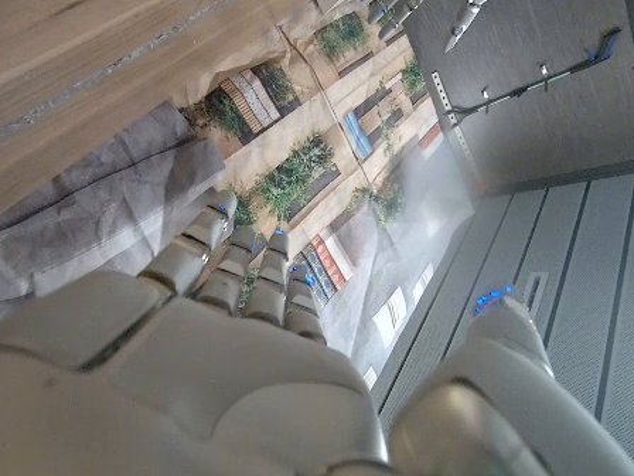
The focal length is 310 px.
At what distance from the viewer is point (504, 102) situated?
80.47 inches

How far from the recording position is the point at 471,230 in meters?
2.343

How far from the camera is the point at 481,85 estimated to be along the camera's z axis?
205.1cm

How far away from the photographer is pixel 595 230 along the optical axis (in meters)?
1.789

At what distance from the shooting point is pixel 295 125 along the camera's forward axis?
2.499ft

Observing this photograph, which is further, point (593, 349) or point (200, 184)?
point (593, 349)

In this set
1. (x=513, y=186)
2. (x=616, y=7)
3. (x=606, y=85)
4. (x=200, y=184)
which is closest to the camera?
(x=200, y=184)

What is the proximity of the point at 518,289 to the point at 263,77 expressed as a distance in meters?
1.697

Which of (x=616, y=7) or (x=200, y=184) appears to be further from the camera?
(x=616, y=7)

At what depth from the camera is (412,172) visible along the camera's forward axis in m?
1.045

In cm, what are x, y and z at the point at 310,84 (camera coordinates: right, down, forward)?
(-2.0, -35.7, 79.9)

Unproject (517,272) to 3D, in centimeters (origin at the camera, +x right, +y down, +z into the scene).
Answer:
(110.5, 18.0, 186.5)

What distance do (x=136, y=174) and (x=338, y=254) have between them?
49.3 centimetres

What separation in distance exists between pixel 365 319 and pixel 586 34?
1782mm

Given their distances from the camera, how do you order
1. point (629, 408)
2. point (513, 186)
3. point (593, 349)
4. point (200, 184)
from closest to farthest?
1. point (200, 184)
2. point (629, 408)
3. point (593, 349)
4. point (513, 186)

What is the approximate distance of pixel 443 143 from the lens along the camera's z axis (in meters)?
1.199

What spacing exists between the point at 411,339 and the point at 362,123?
4.492ft

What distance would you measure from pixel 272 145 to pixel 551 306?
1595 millimetres

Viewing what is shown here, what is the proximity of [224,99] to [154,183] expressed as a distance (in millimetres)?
222

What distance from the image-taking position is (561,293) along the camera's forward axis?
1.635 metres

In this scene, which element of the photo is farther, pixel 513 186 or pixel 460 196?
pixel 513 186

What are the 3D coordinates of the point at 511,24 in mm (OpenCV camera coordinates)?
(1016, -1040, 1783)

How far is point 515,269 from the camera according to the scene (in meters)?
1.884
